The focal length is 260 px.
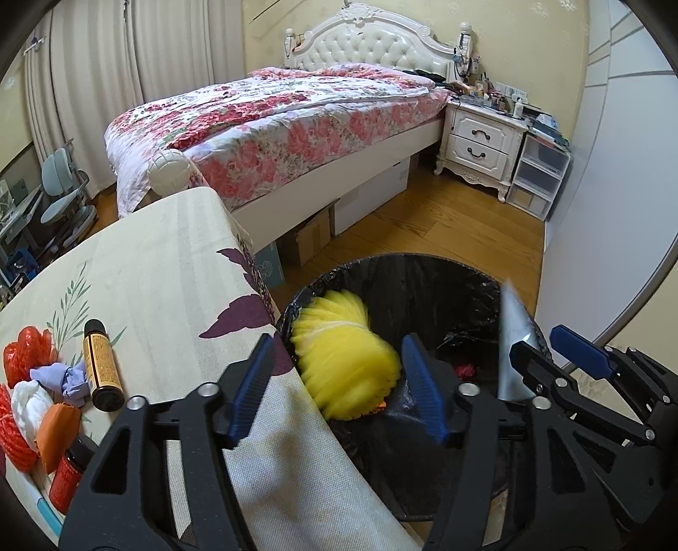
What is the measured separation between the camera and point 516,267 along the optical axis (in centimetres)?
105.3

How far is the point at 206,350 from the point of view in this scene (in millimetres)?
138

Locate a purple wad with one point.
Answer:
[68,377]

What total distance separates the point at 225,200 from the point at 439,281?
526 millimetres

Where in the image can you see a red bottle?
(66, 479)

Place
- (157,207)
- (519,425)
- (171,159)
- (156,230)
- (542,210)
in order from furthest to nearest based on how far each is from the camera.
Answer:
1. (542,210)
2. (171,159)
3. (157,207)
4. (156,230)
5. (519,425)

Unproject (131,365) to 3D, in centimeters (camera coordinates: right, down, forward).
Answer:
(-13.7, 6.0, 12.3)

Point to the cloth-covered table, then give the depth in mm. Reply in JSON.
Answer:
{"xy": [170, 276], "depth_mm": 178}

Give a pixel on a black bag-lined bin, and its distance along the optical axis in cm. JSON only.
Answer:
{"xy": [424, 260], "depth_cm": 28.9}

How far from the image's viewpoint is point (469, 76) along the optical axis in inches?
52.05

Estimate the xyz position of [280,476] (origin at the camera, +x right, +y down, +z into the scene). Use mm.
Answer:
(-28, 97, 95)

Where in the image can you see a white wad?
(30, 403)

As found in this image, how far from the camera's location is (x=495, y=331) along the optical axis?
259 mm

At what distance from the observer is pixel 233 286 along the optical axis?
175 mm

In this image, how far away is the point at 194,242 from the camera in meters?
0.21

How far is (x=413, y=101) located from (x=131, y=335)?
135.4 centimetres

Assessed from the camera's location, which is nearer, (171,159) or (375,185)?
(171,159)

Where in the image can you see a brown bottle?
(102,369)

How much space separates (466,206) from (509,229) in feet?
0.99

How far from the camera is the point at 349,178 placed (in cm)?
96.6

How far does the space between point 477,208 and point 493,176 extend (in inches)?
11.16

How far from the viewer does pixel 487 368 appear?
0.877 ft

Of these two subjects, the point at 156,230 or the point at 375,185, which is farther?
the point at 375,185
